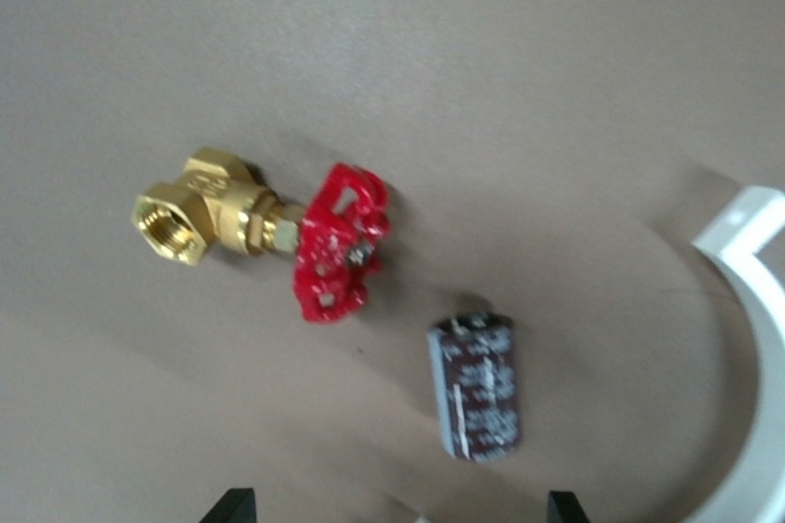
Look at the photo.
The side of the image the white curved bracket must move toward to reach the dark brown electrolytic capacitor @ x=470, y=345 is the left.
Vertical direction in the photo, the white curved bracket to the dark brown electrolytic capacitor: up.
